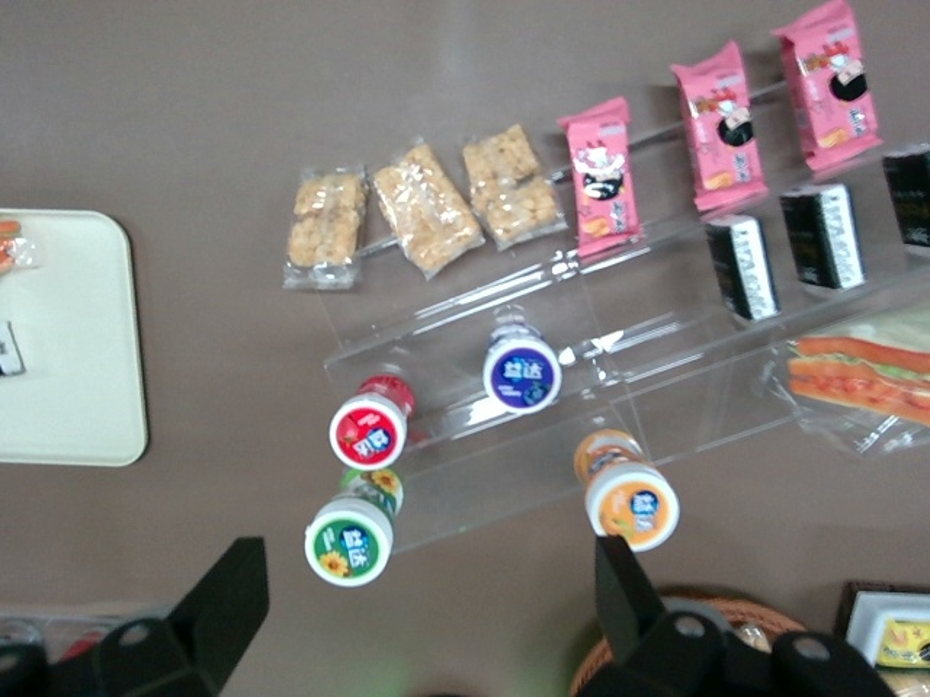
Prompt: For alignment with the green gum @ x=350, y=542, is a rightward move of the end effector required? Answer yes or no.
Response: No.

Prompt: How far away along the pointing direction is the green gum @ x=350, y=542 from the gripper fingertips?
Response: 0.190 meters.

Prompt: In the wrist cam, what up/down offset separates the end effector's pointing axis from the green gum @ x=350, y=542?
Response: Down 0.095 meters.

